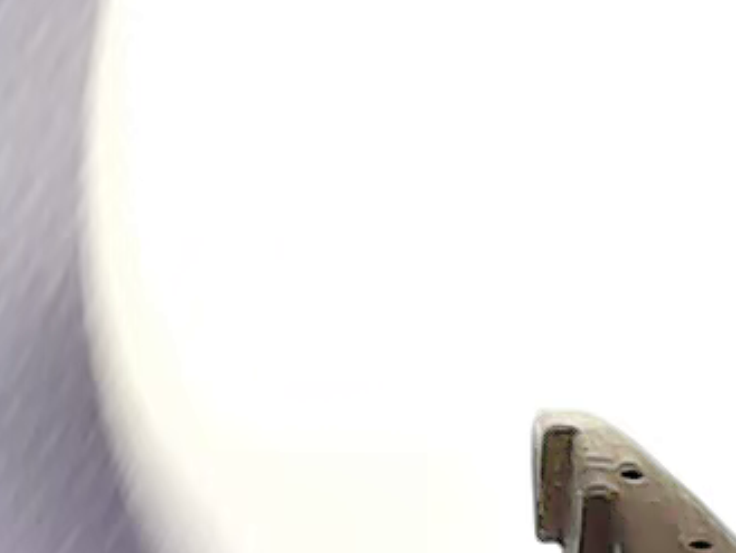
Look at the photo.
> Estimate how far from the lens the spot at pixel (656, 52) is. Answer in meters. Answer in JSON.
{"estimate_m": 0.191}
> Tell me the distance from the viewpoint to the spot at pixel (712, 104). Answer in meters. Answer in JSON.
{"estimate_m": 0.187}
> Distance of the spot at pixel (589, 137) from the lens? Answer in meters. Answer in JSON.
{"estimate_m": 0.193}
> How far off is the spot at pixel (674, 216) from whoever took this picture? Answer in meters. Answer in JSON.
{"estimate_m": 0.188}
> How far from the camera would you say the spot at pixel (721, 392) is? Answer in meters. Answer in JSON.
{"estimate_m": 0.183}
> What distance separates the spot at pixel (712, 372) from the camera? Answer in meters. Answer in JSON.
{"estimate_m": 0.184}
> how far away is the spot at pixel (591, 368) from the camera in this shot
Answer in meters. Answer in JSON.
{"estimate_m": 0.189}
